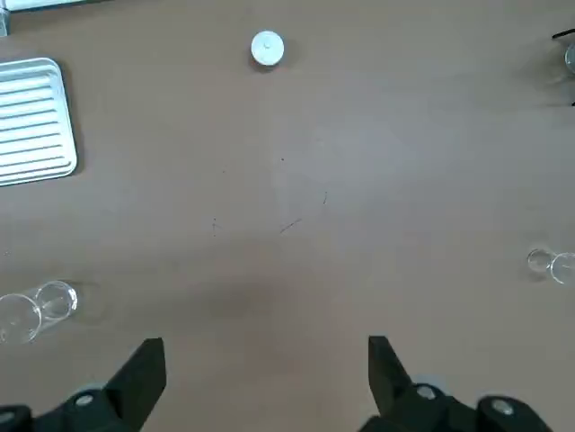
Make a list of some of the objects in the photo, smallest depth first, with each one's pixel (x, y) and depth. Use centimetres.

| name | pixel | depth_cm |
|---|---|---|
| white round cap | [267, 48] | 54.4 |
| white ridged tray | [37, 142] | 59.3 |
| glass object | [561, 266] | 60.2 |
| glass object | [23, 315] | 61.9 |

